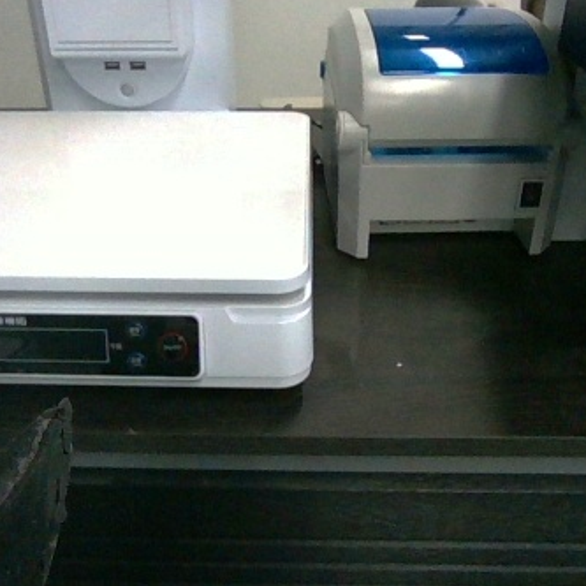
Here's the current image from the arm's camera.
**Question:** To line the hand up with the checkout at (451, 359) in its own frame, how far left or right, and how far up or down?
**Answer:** right 3.9 in and down 8.5 in

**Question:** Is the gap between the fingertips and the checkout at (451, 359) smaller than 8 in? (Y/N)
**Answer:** N

